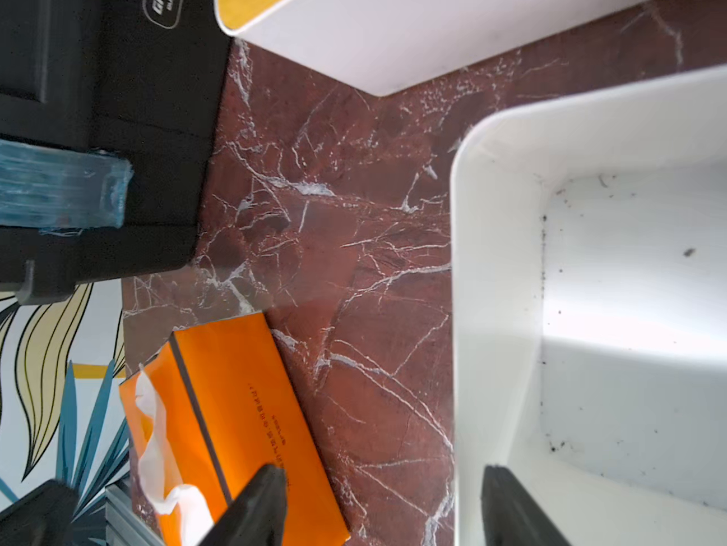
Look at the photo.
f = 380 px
measured depth of the open white box @ column 489, row 131 ... 0.095 metres
the open white box @ column 489, row 131 lateral position vs fingertips ... right by 0.027 metres
